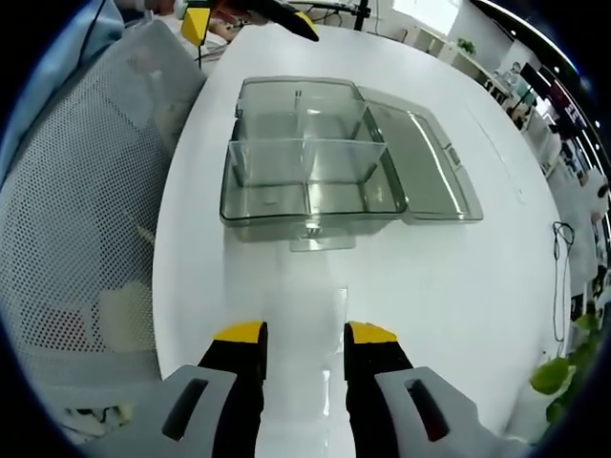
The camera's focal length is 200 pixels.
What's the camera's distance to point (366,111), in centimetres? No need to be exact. 16 cm
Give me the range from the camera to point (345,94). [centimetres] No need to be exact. 18 cm
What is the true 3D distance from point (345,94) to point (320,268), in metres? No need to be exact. 0.18 m
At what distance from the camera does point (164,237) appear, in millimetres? 142 mm
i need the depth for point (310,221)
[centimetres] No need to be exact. 11 cm
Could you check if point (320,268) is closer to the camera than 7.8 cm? no
